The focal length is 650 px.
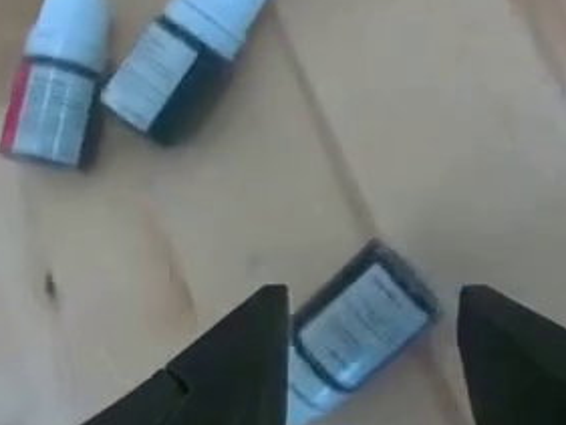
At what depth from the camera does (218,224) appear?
0.145 m

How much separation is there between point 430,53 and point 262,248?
5.4cm

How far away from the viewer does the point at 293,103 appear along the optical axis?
141mm

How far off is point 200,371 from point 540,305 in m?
0.073

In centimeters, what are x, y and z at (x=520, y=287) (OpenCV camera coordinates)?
(4.5, 1.4, 12.2)

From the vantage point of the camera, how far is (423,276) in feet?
0.420

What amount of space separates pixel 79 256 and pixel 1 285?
0.024 meters

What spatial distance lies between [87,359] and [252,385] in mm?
89

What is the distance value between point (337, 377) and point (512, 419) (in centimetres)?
3.9

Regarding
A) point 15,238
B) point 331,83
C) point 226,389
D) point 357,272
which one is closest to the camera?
point 226,389

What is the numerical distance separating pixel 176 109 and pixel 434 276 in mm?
62

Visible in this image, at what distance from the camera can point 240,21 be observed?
0.135m

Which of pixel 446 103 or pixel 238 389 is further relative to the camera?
pixel 446 103

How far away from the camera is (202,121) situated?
0.488ft

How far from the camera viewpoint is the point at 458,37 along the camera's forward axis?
0.428 ft

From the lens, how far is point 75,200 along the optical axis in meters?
0.159

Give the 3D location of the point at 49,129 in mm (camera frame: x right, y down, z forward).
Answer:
(-50, -18, 143)

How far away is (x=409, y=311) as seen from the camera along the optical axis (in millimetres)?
114

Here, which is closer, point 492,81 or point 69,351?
point 492,81

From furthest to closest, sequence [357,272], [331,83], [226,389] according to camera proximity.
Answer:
1. [331,83]
2. [357,272]
3. [226,389]

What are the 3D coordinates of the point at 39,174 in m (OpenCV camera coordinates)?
(-0.060, -0.009, 0.163)

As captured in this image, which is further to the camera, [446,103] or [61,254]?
[61,254]

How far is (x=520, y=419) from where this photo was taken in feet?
0.268
